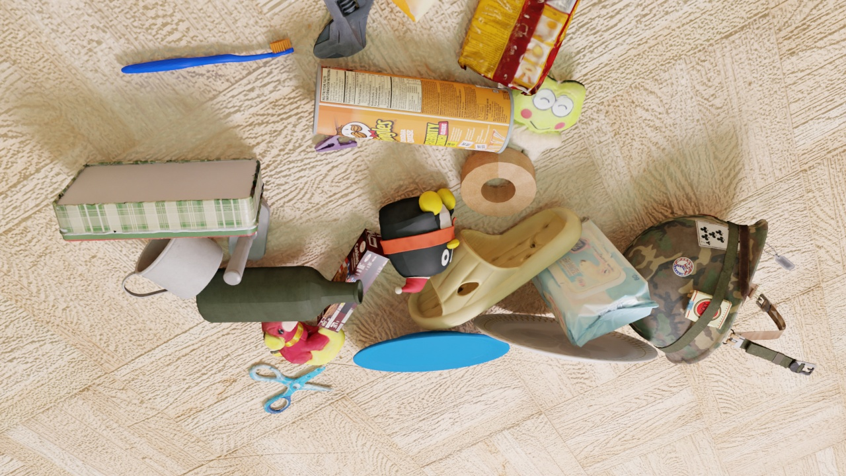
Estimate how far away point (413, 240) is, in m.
0.713
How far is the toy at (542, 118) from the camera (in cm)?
72.4
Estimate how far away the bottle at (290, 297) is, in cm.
77.8
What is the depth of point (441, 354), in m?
0.862
